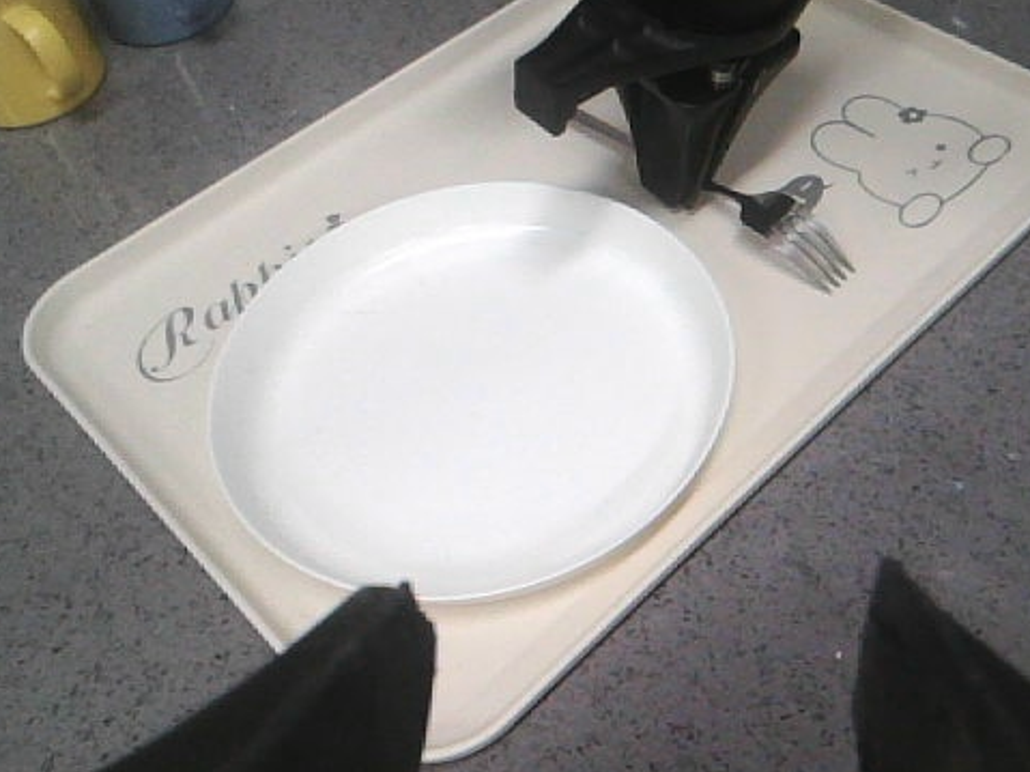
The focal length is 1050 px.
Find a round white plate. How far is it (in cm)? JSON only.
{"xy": [467, 394], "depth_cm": 38.2}
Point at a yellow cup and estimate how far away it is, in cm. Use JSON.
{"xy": [29, 59], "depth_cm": 47.0}
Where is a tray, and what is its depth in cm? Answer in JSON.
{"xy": [947, 147], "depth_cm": 44.4}
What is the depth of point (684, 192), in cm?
41.5
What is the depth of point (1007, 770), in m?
0.085
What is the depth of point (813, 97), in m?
0.470
